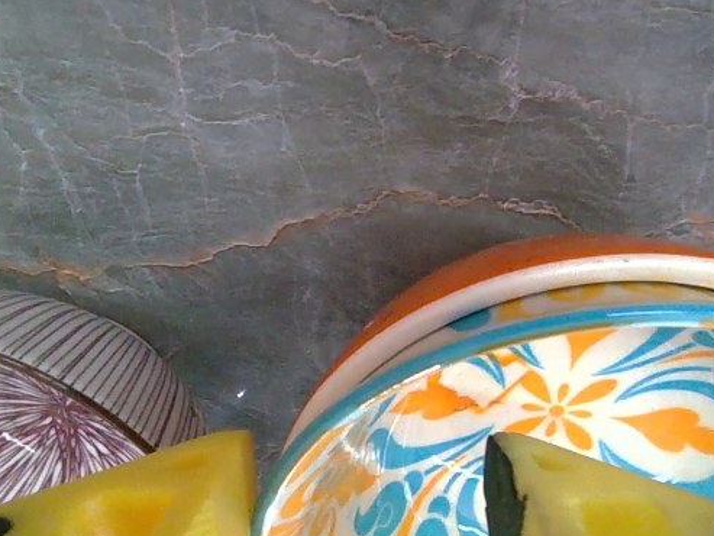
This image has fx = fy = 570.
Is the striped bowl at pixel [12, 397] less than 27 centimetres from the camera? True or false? true
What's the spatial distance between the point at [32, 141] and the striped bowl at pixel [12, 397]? 7.0 centimetres
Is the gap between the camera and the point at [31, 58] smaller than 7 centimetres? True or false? false
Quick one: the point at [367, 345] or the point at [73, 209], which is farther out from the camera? the point at [73, 209]
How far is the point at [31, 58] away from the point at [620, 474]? 14.2 centimetres
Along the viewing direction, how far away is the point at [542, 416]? 13.3 centimetres
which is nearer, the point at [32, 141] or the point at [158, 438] the point at [158, 438]
